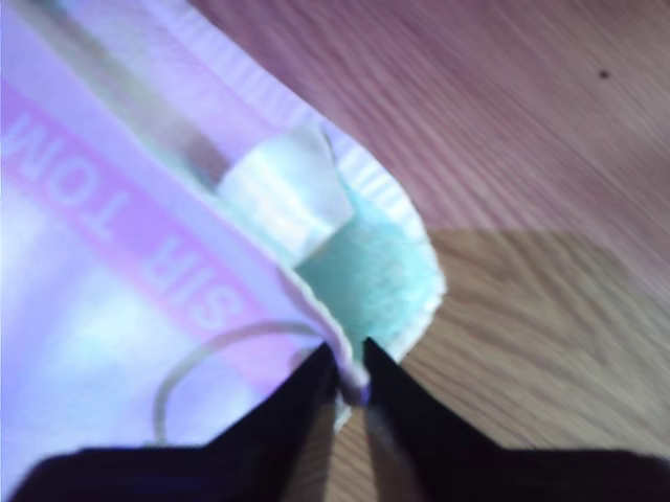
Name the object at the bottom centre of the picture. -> A dark gripper
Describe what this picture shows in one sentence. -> A dark two-fingered gripper is pinching the edge of a pale purple and white fabric item with lettering on it, above a wood-grain surface.
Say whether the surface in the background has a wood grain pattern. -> Yes, it does
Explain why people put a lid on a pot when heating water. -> A lid traps heat and steam, so the water boils faster.
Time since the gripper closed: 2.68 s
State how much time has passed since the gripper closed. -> 2.68 s
Find the distance between the white label @ (x=288, y=194) and the camera. Roughly is fine. Answer in a sentence. -> I'd estimate 15 centimetres.
